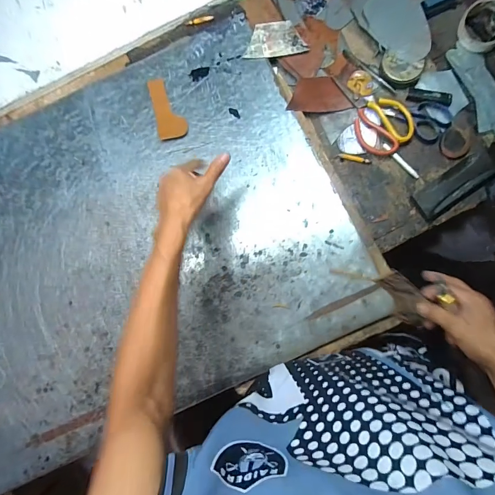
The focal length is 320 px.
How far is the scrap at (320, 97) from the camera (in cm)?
59.7
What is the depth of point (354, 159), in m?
0.59
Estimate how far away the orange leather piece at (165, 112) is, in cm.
61.0
